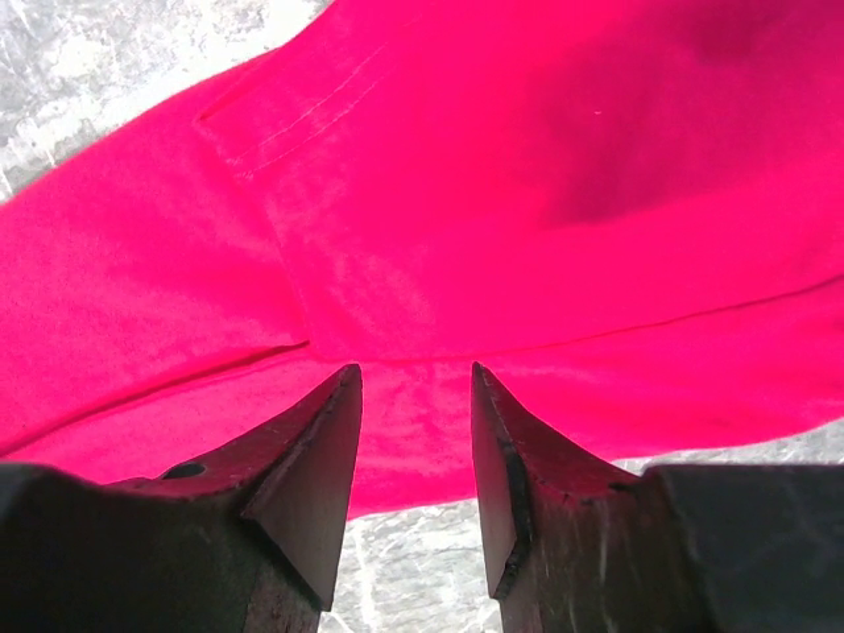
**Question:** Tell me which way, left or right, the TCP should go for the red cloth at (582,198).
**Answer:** Right.

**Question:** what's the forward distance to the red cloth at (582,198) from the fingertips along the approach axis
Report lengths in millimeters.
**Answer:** 65 mm.

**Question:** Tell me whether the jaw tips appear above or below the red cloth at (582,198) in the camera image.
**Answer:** Below.

